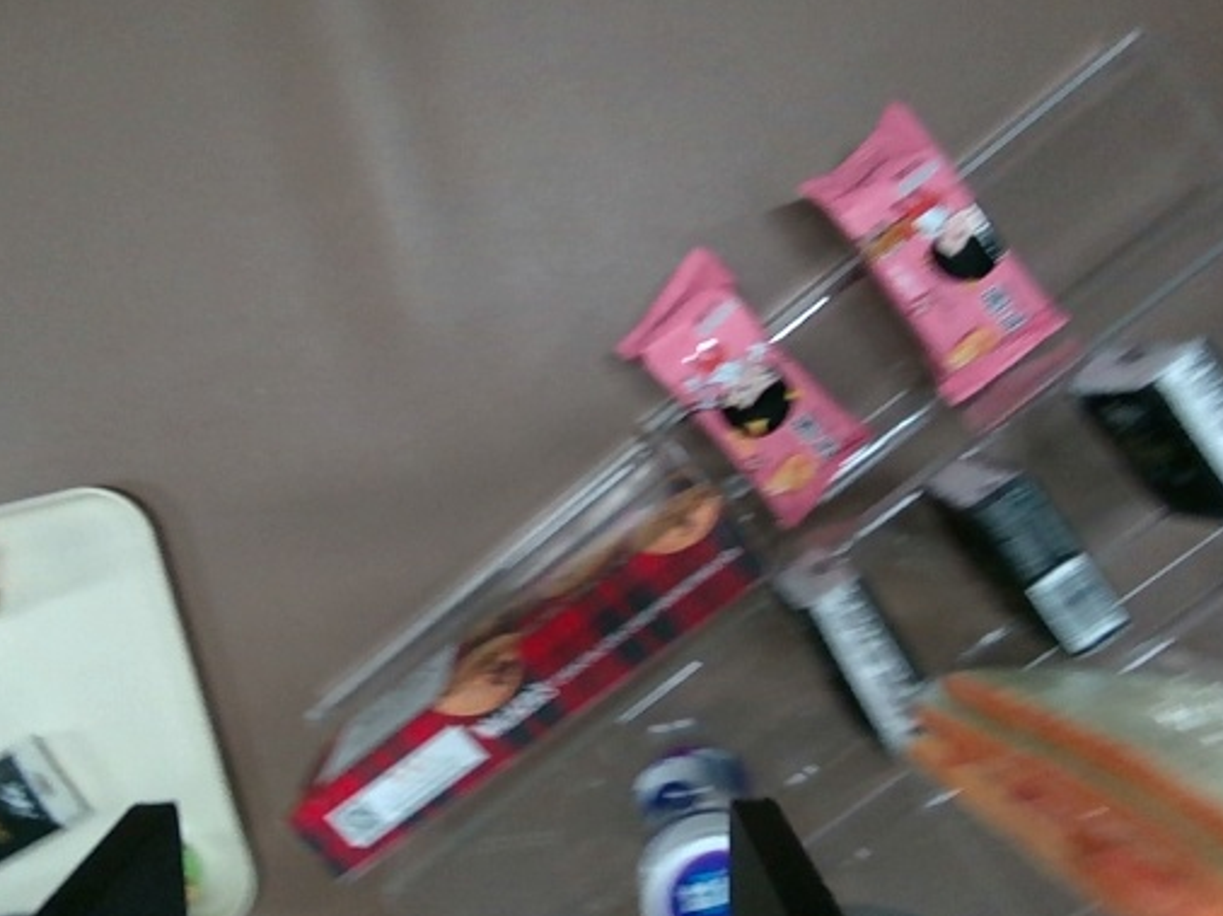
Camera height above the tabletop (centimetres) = 48.7
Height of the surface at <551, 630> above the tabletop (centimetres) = 11.3
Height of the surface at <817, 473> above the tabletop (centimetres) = 6.2
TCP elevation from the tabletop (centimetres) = 34.3
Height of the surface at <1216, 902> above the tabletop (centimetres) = 25.1
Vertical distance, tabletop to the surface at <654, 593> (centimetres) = 11.3
